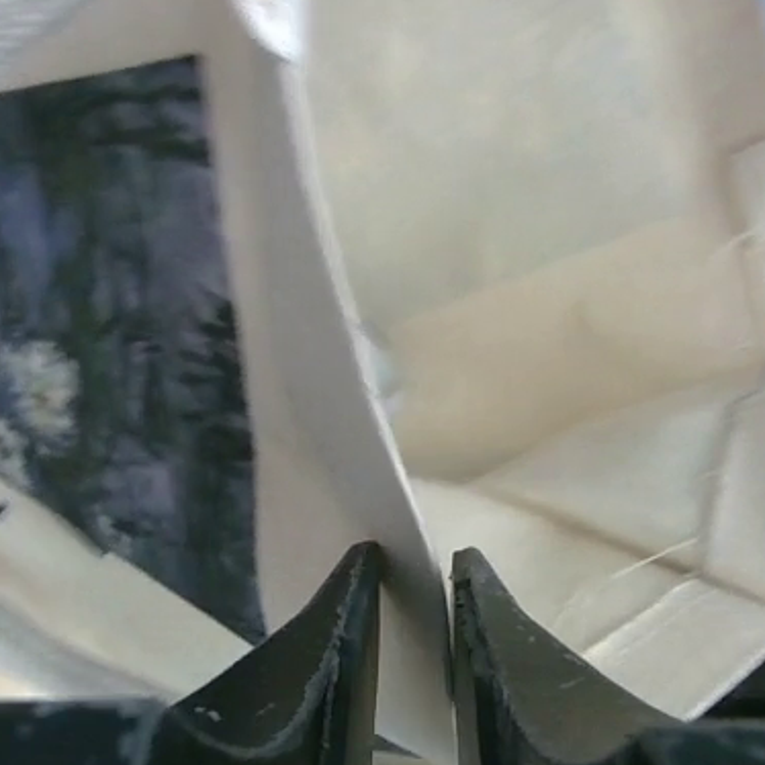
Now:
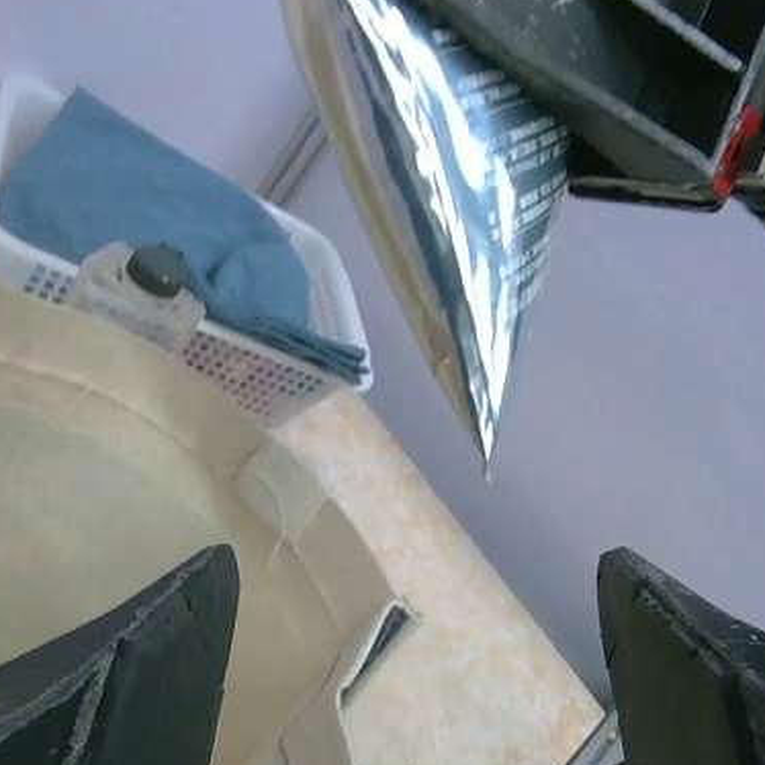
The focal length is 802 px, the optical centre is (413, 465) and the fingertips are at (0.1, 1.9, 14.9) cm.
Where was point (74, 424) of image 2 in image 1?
[623, 11]
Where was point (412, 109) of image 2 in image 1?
out of view
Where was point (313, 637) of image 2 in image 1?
[731, 338]
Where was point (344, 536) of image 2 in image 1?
out of view
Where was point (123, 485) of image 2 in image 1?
[616, 107]
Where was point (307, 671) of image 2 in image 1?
[710, 367]
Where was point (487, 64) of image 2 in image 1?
out of view
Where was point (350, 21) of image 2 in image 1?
out of view
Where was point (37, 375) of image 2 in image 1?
out of view
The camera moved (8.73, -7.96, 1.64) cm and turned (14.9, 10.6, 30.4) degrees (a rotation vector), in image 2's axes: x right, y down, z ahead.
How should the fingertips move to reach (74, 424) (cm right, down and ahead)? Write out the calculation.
Match in image 1: (623, 11)
Lens distortion: small
Without the rotation = (623, 11) rotated by (-14.9, -10.6, -30.4) degrees = (285, 249)
Shift in x = 285 − 74 = 211 px
Pixels from centre = 285 − 413 = -128 px
Depth = (focal length × move right − pixels from centre × move ahead) ÷ shift = (802 × 8.73 − (-128) × 1.64) ÷ 211 = (7001.46 − (-209.92)) ÷ 211 = 7211.38 ÷ 211 = 34.2 cm
Right of the camera ≈ -14.6 cm
Down from the camera ≈ -1.8 cm
Offset = (right, down, depth) − fingertips = (-14.6, -1.8, 34.2) − (0.1, 1.9, 14.9) = (-14.7, -3.7, 19.3) cm
Between the fingers? no
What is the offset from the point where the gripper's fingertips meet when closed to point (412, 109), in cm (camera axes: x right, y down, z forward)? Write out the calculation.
Match in image 1: out of view, so can't triangulate
Depth by eye ≈ 13.9 cm
Right of the camera = (x − centre x) × depth ÷ focal length = (412 − 413) × 13.9 ÷ 802 = 0.0 cm
Down from the camera = (y − centre y) × depth ÷ focal length = (109 − 465) × 13.9 ÷ 802 = -6.2 cm
Offset = (right, down, depth) − fingertips = (0.0, -6.2, 13.9) − (0.1, 1.9, 14.9) = (-0.1, -8.1, -1.0) cm
Between the fingers? no
